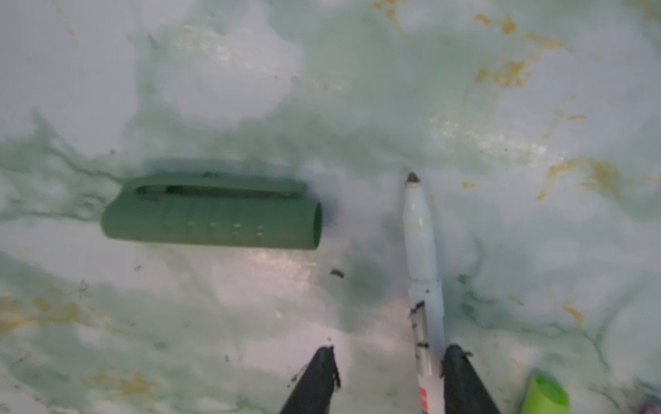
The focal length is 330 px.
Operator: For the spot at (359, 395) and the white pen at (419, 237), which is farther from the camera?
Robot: The spot at (359, 395).
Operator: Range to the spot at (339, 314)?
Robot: 10.9 centimeters.
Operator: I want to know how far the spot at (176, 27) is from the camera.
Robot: 8.8 centimeters.
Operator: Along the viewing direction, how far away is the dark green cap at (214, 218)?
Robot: 9.3 centimeters.
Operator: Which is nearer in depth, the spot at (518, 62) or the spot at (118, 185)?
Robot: The spot at (518, 62).
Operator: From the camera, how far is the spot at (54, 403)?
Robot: 14.2 centimeters.
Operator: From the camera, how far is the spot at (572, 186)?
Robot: 8.2 centimeters.
